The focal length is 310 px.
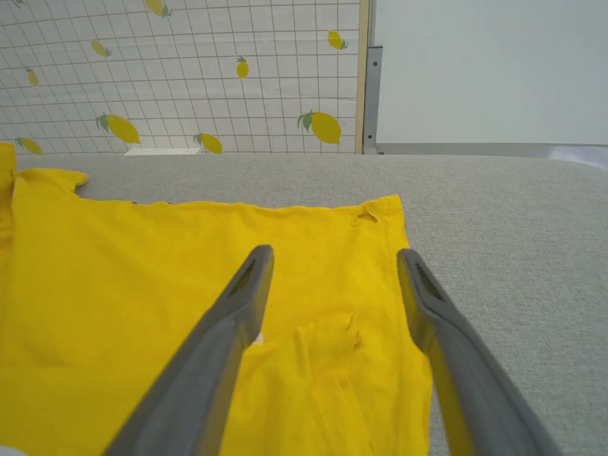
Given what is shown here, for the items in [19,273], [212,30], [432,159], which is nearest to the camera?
[19,273]

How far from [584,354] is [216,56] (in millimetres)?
857

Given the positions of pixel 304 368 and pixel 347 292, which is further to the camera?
pixel 347 292

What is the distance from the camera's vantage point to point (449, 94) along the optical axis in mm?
880

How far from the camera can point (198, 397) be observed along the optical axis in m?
0.06

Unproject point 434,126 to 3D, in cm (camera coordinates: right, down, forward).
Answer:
(40.5, -31.5, 94.6)

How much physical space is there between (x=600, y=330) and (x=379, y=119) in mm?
863

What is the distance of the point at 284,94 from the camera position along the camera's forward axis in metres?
0.80

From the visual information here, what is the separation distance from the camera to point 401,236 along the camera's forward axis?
239 millimetres

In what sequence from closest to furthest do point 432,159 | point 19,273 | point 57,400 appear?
point 57,400 → point 19,273 → point 432,159

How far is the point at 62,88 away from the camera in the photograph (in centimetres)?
85.2

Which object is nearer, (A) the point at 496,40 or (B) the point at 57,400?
(B) the point at 57,400

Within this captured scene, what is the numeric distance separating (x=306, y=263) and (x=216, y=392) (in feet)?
0.52

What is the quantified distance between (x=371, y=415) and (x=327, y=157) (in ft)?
0.96

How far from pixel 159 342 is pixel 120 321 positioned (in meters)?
0.03

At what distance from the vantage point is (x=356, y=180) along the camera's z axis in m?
0.32

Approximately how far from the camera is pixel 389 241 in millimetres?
235

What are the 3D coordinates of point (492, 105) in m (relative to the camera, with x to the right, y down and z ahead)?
(0.562, -0.366, 0.890)

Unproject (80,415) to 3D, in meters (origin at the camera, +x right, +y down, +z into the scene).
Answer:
(-0.099, 0.083, 0.139)

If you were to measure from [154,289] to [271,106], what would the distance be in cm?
71.5

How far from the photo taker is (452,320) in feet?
0.24

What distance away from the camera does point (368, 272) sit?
21.2cm

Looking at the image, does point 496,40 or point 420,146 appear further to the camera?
point 420,146
